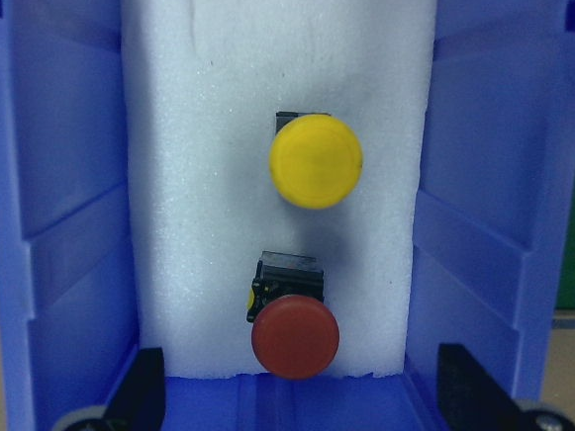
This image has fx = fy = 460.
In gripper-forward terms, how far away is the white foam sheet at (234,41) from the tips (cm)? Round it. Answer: roughly 8 centimeters
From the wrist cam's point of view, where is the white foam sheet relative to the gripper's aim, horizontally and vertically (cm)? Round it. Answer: 3 centimeters to the left / 13 centimeters up
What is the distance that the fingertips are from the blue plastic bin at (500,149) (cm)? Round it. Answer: roughly 12 centimeters
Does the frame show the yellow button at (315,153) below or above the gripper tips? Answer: above
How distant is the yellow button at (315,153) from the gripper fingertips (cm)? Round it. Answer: roughly 7 centimeters
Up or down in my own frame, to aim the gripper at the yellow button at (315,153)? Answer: up
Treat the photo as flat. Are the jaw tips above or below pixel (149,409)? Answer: above
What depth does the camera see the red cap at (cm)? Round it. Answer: roughly 19 centimeters
